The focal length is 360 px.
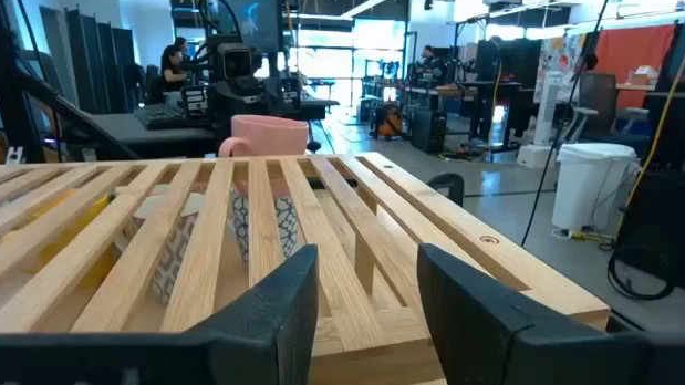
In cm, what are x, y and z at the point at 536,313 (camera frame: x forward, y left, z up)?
(6.4, -3.5, -2.2)

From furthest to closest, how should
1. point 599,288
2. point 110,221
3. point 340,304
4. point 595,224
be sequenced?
point 595,224
point 599,288
point 110,221
point 340,304

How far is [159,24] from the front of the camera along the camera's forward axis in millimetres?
4828

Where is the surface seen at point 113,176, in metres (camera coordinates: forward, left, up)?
(0.258, 0.168, 0.012)

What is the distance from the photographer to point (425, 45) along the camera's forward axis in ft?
17.458

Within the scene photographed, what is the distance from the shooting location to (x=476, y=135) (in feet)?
16.817

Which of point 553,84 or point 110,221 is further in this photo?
point 553,84

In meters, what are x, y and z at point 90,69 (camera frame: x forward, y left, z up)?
(4.478, 3.212, 1.571)

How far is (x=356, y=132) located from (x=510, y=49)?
242.3cm

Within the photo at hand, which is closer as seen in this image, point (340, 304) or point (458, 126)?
point (340, 304)

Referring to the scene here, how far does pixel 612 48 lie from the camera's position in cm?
428.5

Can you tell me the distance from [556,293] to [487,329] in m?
0.083

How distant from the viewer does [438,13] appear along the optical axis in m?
5.262

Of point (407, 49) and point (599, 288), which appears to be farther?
point (407, 49)

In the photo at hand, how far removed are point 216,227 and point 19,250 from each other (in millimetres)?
83

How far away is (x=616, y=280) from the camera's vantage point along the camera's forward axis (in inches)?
75.41

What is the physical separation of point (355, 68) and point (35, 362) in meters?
5.692

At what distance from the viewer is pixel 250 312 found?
0.209ft

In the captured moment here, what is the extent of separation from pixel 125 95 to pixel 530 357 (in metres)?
6.132

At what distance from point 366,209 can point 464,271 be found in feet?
0.431

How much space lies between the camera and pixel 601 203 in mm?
2609

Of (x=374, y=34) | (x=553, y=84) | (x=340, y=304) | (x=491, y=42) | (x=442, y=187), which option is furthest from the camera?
(x=374, y=34)

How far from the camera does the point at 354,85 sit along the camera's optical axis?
5.515m
